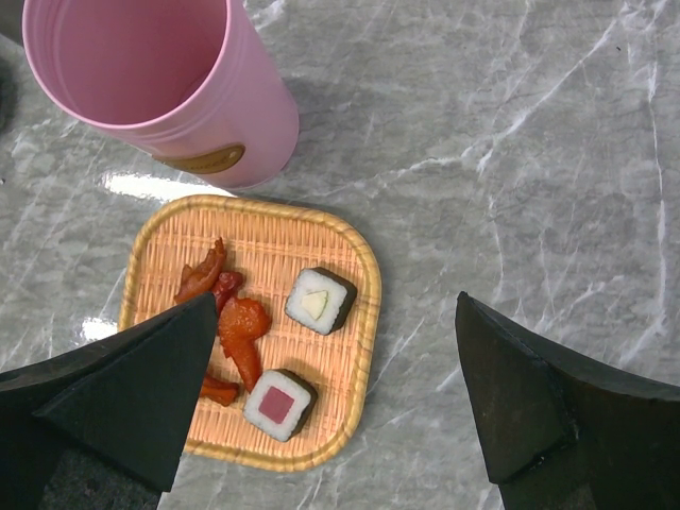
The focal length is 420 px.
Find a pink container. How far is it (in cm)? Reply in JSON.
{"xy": [175, 79], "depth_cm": 31.8}
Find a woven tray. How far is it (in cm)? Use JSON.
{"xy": [272, 239], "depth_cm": 32.7}
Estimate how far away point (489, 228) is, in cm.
33.0
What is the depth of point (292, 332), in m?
0.331
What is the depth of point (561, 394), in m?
0.074
